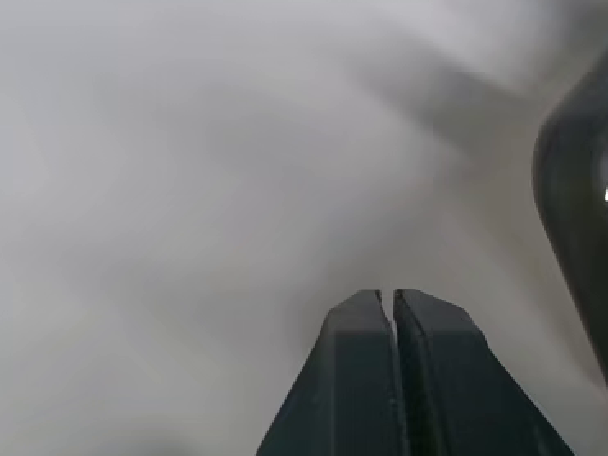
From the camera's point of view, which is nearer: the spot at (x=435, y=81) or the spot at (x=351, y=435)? It's the spot at (x=351, y=435).
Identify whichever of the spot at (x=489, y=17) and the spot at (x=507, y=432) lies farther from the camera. Looks like the spot at (x=489, y=17).
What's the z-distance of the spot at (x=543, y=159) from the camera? Maybe 0.12m.
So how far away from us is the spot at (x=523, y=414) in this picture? 0.06m.
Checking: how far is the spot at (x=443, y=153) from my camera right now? Somewhere near 0.18m.
